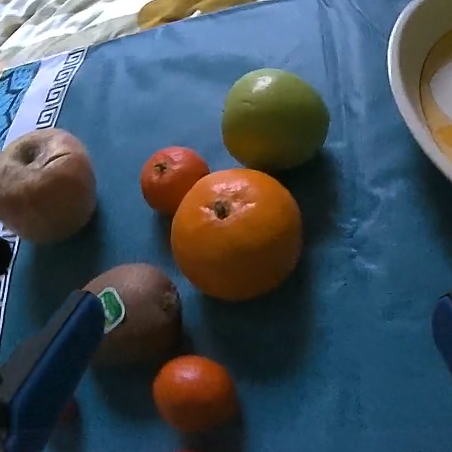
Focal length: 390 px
Question: Does the orange seen at (237, 228) measure under 100 mm across? Return JSON.
Answer: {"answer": true}

Question: Ignoring left and right, is the orange seen at (237, 228) up or down from the green apple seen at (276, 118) in the picture? Return JSON.
Answer: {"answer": "down"}

